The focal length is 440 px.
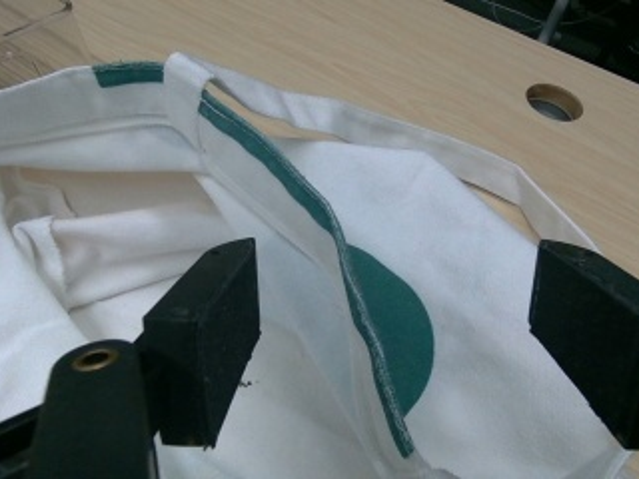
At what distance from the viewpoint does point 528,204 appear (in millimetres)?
281

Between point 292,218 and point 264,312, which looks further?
point 264,312

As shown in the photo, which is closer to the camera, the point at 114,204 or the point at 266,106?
the point at 266,106

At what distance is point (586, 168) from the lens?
31.2 cm

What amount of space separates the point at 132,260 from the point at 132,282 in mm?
13

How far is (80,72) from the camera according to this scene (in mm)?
188

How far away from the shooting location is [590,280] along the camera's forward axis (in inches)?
2.99

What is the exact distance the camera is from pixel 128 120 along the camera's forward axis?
0.206 metres

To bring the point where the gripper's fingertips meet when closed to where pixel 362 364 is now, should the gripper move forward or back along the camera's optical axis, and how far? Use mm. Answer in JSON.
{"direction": "forward", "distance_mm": 23}

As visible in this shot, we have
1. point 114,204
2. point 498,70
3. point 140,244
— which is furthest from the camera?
point 498,70

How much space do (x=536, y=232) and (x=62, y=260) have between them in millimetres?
273

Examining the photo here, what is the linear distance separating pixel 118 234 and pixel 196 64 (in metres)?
0.092

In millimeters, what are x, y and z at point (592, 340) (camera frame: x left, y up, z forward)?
(-51, -19, 76)

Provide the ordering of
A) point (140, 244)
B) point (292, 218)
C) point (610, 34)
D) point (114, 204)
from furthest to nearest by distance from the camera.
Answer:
point (610, 34) → point (114, 204) → point (140, 244) → point (292, 218)

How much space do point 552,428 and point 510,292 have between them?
0.057 meters

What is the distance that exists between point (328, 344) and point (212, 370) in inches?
4.14

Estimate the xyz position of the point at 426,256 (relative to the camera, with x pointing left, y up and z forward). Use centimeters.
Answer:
(-5.1, -0.8, 20.2)

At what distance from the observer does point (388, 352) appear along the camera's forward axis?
185 millimetres

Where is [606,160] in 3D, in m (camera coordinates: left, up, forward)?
(-0.223, 0.061, 0.318)

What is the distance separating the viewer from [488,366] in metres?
0.174

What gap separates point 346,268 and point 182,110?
105mm

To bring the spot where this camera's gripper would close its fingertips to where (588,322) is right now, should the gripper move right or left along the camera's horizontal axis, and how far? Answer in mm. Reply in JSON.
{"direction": "right", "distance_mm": 32}

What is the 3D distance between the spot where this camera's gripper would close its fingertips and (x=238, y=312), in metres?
0.043

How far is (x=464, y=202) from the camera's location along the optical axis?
0.690ft

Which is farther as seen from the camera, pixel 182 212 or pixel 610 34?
pixel 610 34

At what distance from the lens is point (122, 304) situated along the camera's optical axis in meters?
0.234

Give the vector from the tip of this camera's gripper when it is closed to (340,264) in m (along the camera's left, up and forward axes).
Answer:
(0.012, -0.002, 0.029)
